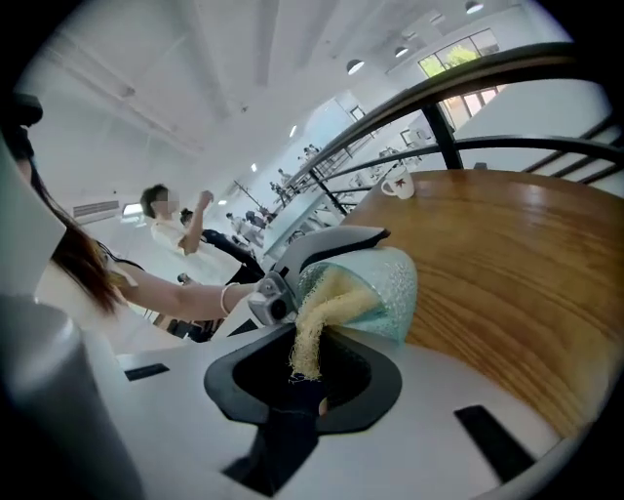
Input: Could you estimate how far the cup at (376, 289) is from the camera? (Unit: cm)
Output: approx. 8.2 centimetres
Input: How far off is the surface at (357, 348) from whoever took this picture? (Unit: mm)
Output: approx. 66 millimetres
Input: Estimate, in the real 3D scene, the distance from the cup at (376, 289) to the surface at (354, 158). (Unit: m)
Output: approx. 4.175 metres
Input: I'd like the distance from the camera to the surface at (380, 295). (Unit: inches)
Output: approx. 3.1 inches
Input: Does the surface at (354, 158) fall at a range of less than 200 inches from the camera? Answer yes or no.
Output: yes
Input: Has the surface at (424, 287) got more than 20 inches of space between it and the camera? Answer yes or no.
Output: no
